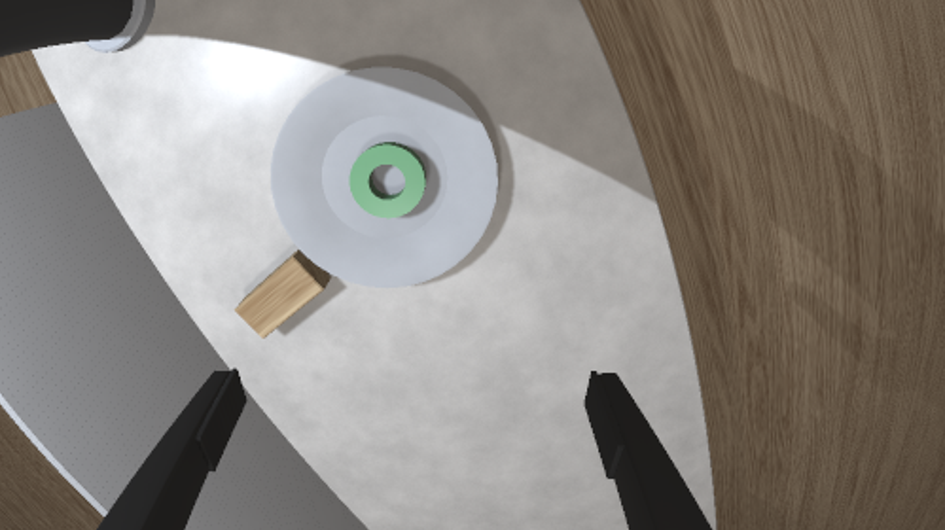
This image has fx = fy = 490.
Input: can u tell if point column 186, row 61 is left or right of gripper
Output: left
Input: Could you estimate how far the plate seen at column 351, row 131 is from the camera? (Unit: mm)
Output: approximately 396mm
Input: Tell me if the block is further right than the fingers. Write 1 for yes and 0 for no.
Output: 0
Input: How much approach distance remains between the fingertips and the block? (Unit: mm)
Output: approximately 291mm
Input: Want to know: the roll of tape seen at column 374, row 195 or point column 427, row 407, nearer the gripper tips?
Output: the roll of tape
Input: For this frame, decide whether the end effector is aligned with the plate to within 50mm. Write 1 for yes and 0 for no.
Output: 0
